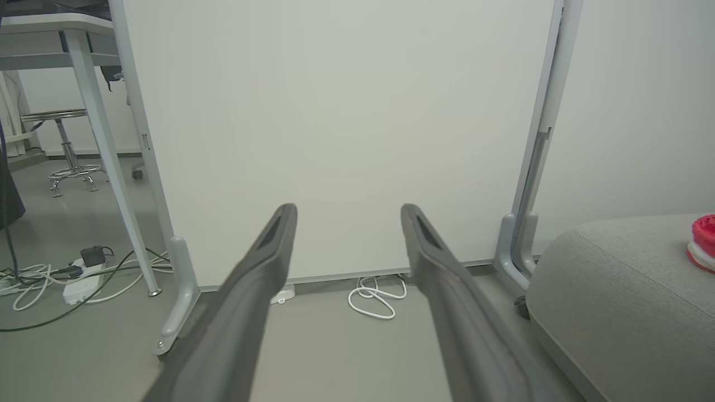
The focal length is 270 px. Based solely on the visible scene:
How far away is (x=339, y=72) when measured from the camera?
0.633 meters

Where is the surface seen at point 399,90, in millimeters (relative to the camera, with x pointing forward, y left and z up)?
(665, -103, 251)

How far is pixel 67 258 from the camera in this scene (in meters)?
1.064

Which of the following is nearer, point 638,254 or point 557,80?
point 638,254

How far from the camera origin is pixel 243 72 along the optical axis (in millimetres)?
605

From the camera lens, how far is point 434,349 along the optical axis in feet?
2.209

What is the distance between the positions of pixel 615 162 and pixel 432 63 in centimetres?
68.4

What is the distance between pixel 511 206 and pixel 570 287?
1.149 ft

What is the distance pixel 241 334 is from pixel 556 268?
684 millimetres

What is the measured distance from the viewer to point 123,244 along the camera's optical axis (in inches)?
45.26

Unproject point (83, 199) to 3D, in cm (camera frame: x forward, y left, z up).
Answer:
(164.1, 172.0, -4.2)

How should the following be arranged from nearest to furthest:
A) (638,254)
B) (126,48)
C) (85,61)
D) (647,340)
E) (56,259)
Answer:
(647,340) < (638,254) < (126,48) < (85,61) < (56,259)

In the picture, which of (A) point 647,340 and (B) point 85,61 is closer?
(A) point 647,340

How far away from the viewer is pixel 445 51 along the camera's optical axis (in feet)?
2.123

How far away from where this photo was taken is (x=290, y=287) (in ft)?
2.740

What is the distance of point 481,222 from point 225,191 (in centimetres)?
74.2

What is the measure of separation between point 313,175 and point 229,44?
1.138 feet

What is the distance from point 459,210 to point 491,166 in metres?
0.155

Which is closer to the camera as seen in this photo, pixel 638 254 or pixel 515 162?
pixel 638 254

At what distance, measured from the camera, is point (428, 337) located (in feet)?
2.338

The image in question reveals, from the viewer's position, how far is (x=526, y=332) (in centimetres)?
71.7

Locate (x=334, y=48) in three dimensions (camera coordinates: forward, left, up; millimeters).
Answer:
(613, 50, 326)

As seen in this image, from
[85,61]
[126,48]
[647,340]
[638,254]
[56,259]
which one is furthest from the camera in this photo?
[56,259]
